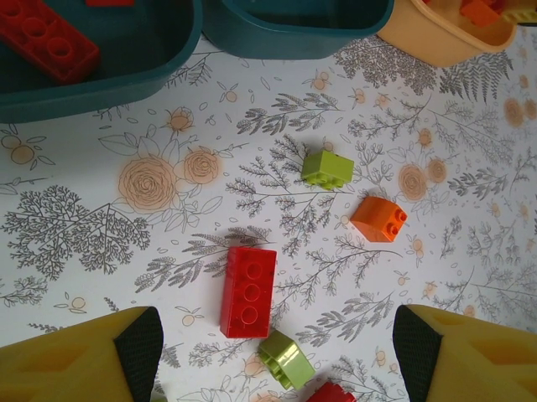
Which sits closer to the frame's left border: the orange lego located at 379,218 or the long red lego located at 249,290?
the long red lego
Trimming one side off the image so that the orange lego located at 379,218 stays in, which side goes, the right or left?
left
